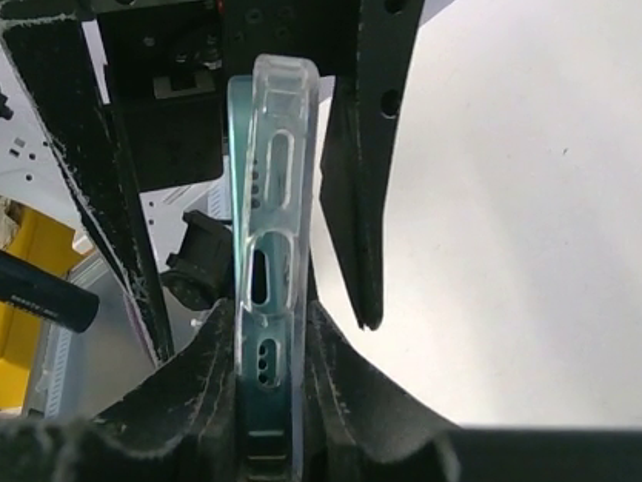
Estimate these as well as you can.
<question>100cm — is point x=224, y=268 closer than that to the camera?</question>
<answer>yes</answer>
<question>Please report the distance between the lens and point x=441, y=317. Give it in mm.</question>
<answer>511</answer>
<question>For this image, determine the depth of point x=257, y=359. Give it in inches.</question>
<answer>4.1</answer>
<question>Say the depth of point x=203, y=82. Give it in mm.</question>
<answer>206</answer>
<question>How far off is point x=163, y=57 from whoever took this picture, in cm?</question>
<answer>19.7</answer>
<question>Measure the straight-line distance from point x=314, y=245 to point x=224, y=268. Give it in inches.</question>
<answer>4.5</answer>
